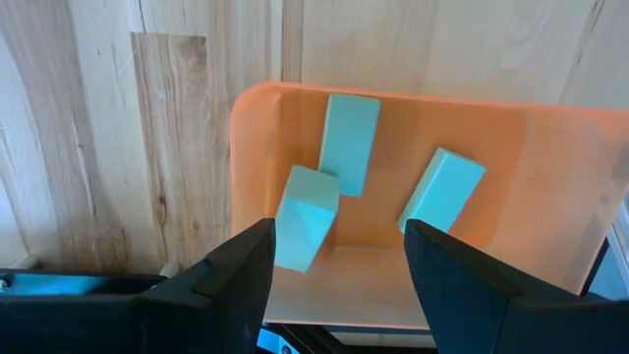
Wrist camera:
Give the horizontal offset in the image from the fingertips to the orange bin located at (550,147). (Unit: centimeters) Use signs: + is right.
14.8

How far ahead of the fingertips is the orange bin located at (550,147), measured along the gripper's pointing direction? (Unit: centimeters)
11.2

Where does the orange bin located at (550,147) lie vertically with respect to the gripper's line of approach, according to the wrist camera? (Unit: centimeters) Count down as positive.
-0.3

